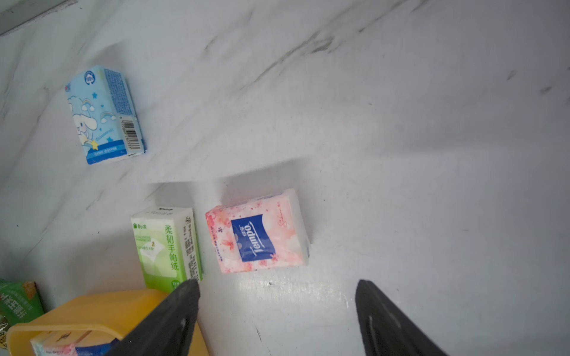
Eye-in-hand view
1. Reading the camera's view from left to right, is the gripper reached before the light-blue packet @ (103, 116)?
no
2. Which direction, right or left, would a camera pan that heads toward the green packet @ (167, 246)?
left
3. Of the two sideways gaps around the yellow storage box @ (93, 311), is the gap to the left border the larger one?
no
